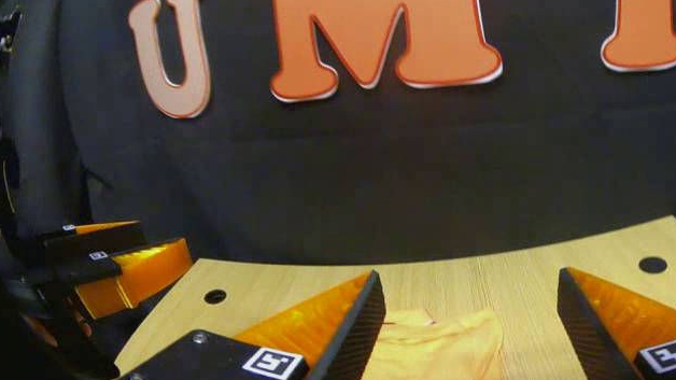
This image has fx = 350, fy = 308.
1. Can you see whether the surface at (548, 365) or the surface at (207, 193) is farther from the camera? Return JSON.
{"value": "surface at (207, 193)"}
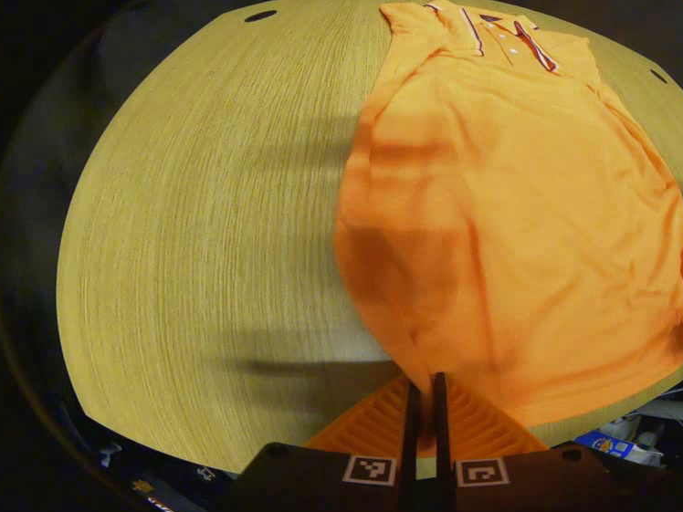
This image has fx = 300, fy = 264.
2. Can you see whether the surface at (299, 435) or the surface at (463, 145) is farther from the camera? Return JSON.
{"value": "surface at (463, 145)"}
